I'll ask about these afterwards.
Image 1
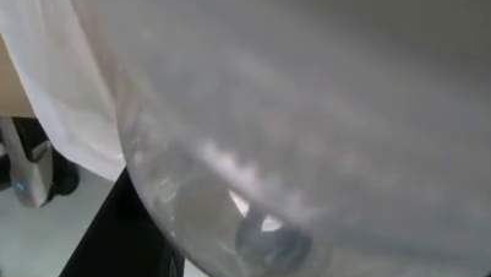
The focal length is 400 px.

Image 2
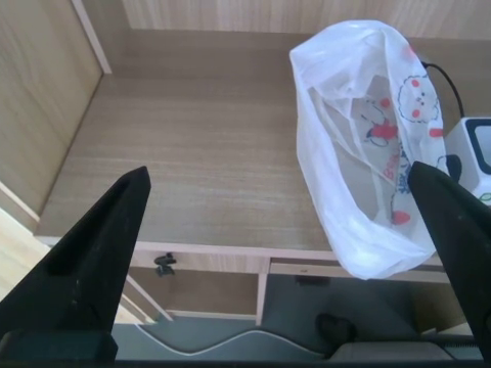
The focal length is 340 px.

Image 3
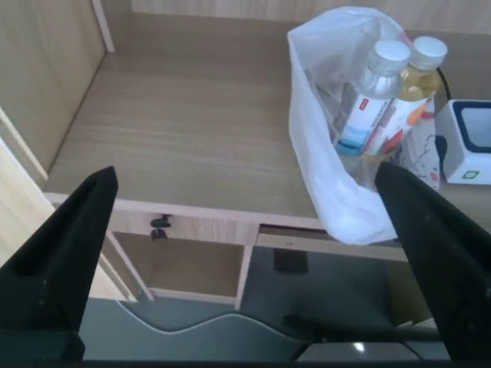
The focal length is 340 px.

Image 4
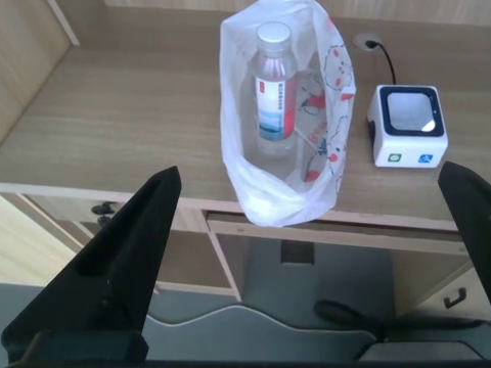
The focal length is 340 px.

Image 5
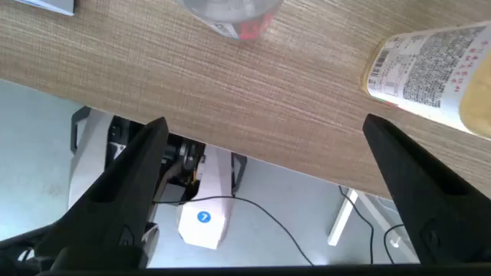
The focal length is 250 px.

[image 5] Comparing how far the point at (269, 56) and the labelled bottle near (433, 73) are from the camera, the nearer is the labelled bottle near (433, 73).
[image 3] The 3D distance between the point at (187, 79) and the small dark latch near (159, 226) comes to 27 cm.
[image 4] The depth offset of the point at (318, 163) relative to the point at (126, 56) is -17 cm.
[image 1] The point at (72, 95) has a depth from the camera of 48 cm.
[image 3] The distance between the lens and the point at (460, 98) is 63 cm.
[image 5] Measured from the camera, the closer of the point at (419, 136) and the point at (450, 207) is the point at (450, 207).
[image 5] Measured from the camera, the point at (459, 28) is 15 cm away.
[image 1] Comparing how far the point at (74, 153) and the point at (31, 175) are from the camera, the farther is the point at (31, 175).
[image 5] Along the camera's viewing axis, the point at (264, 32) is 22 cm out.
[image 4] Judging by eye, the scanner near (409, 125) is 46 cm from the camera.
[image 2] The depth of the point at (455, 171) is 48 cm.
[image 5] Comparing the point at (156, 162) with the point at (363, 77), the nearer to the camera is the point at (156, 162).
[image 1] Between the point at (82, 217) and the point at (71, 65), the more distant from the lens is the point at (82, 217).
